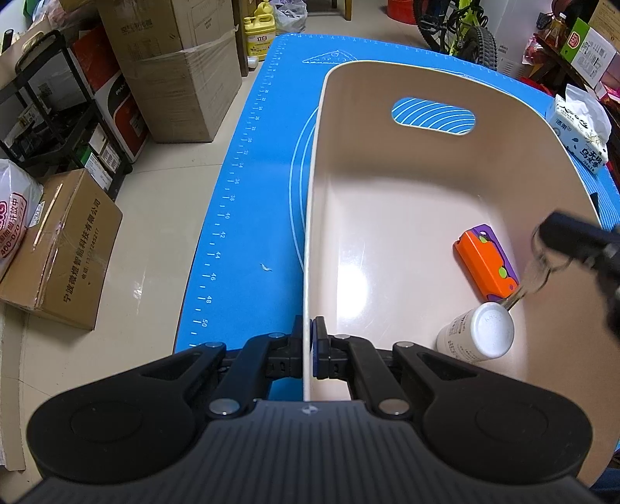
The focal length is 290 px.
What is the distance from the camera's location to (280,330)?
0.215 m

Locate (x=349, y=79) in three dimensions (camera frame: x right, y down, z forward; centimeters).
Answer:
(2.8, -13.0, 18.8)

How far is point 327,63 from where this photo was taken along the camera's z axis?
0.375 m

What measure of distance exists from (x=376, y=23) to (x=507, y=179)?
1880mm

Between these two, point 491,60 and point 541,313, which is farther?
point 491,60

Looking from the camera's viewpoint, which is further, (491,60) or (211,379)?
(491,60)

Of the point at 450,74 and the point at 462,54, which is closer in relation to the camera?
the point at 450,74

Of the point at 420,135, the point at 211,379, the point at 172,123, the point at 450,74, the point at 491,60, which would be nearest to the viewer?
the point at 211,379

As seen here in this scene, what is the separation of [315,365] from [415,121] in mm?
327

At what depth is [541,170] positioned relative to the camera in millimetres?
187

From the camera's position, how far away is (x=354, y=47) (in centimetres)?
40.3

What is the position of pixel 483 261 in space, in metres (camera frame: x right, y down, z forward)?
(0.146, 0.007, 0.216)

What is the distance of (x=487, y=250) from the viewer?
0.220m

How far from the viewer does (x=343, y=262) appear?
23.7 cm

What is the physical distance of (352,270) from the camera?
0.767 feet

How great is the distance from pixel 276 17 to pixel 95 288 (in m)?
1.509

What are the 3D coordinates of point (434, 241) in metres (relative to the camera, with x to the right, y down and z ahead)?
(0.112, -0.011, 0.247)

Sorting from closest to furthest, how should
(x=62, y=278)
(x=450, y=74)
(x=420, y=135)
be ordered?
(x=450, y=74) → (x=420, y=135) → (x=62, y=278)

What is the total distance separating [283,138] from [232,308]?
0.622 ft

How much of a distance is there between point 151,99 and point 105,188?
0.323m

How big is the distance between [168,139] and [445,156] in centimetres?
97.0

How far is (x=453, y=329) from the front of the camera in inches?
6.92

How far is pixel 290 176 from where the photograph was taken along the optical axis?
27.7cm
